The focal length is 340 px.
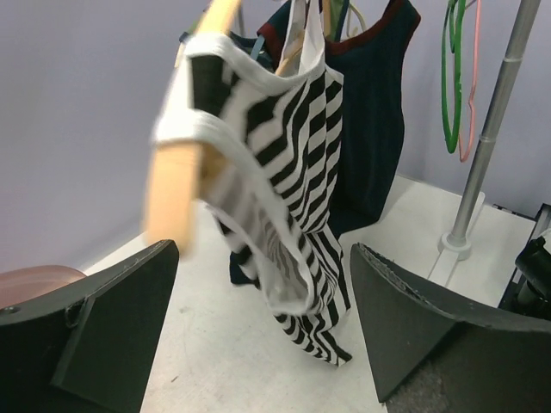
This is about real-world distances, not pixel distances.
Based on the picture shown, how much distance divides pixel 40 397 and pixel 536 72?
0.848 meters

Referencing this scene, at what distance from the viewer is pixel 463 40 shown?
0.687 metres

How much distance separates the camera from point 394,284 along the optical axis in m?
0.095

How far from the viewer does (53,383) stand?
0.228ft

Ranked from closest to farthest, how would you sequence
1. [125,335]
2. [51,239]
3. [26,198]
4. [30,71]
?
[125,335]
[30,71]
[26,198]
[51,239]

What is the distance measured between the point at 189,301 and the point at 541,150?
2.577 ft

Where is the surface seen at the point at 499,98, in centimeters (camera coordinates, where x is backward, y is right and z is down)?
(-47.5, 32.1, -15.9)

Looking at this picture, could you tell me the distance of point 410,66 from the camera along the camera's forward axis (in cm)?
78.0

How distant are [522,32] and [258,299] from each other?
1.860 ft

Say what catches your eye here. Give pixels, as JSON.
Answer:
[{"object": "green hanger", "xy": [449, 86]}, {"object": "pink hanger", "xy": [472, 103]}]

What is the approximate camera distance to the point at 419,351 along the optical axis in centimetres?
7.8

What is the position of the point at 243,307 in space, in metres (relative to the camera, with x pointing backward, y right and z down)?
(-0.632, -0.057, 0.182)

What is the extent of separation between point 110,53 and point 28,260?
442 mm

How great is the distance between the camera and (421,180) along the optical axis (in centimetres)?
90.6

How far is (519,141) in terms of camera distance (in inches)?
28.26

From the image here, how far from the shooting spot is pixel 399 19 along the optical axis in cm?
50.2

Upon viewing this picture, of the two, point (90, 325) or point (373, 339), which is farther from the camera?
point (373, 339)

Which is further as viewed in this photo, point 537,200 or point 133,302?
point 537,200
